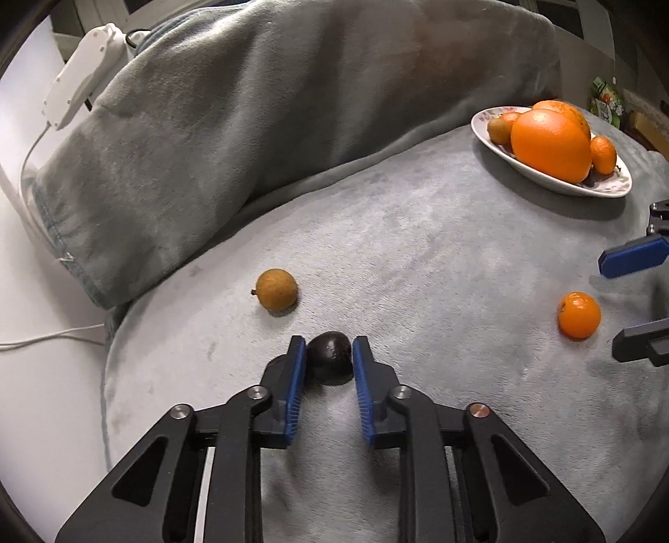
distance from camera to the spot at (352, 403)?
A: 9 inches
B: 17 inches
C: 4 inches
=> C
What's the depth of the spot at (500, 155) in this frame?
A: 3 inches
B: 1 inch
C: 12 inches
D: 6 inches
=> D
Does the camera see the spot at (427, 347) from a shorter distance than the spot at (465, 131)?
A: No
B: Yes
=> B
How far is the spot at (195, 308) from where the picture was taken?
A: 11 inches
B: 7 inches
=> B
